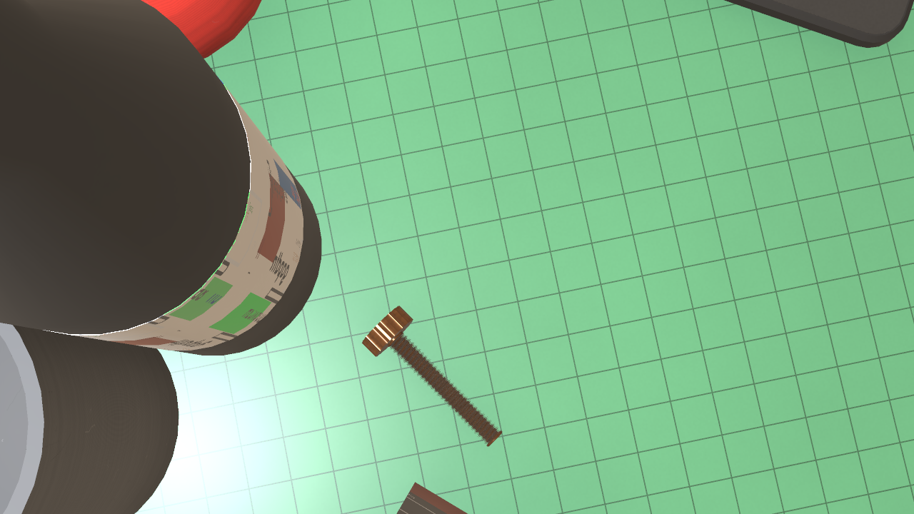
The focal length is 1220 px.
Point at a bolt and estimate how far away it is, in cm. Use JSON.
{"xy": [393, 338], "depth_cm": 32.9}
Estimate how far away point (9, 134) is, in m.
0.153
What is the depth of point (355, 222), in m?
0.343
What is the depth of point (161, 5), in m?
0.296
